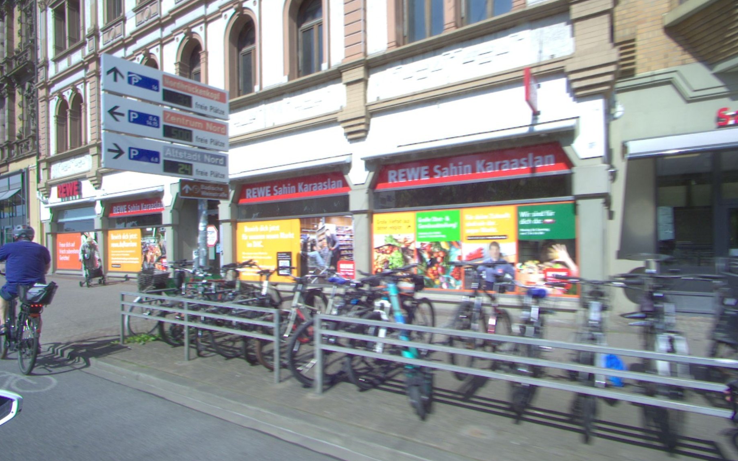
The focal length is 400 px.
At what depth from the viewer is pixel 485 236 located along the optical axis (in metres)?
7.67

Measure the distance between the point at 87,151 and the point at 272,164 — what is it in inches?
421

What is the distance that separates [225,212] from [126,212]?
6.13 metres

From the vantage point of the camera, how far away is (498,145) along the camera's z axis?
7.38 m

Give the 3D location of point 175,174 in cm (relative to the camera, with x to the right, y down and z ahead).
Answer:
(-341, -94, 705)

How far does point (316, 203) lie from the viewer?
12816mm

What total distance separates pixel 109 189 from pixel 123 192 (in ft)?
5.07

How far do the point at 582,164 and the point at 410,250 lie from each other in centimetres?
362

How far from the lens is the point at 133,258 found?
583 inches

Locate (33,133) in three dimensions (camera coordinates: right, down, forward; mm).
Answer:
(-16166, -4480, 19467)

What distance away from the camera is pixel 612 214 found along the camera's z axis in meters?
7.68

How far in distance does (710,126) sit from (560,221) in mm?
3022

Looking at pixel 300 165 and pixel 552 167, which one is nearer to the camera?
pixel 552 167

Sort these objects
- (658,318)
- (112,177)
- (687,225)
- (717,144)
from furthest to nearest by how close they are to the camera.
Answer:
(112,177)
(687,225)
(717,144)
(658,318)

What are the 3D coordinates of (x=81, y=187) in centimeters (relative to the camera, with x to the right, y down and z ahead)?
(-1171, -170, 1633)

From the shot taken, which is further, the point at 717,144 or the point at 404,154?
the point at 404,154

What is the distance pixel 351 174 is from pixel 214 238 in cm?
656

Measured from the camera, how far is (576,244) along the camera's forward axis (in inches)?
269

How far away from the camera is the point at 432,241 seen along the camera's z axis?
8.30 meters

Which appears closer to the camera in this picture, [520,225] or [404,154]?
[520,225]

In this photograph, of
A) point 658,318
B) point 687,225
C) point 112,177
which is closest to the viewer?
point 658,318

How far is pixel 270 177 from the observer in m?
10.7

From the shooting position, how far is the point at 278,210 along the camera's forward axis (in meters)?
12.9
